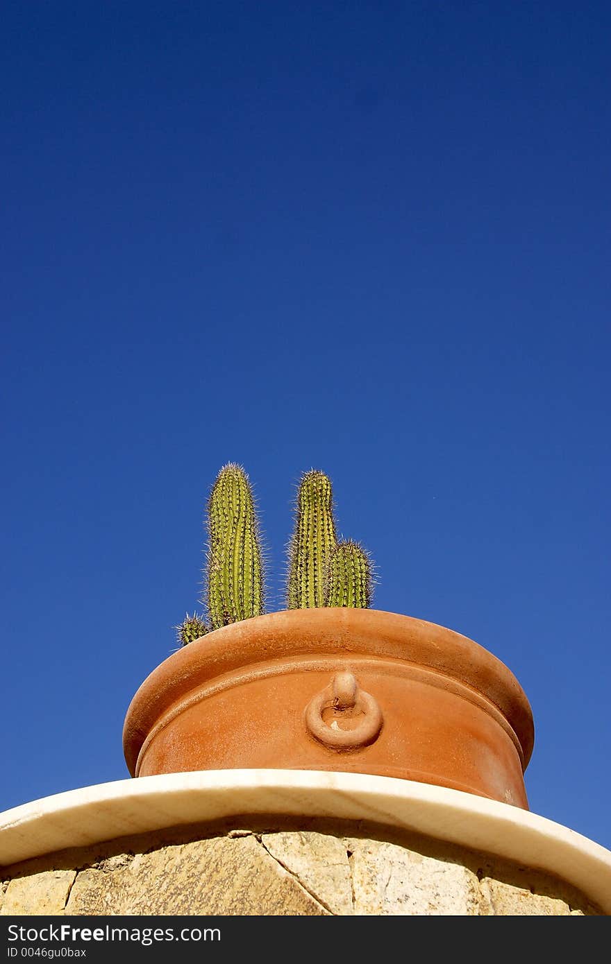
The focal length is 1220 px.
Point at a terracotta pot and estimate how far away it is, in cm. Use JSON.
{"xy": [338, 704], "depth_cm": 132.3}
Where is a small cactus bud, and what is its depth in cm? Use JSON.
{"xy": [348, 576], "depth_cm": 184.5}
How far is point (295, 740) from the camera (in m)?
1.312
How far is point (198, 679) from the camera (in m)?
1.429
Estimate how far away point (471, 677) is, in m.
1.433
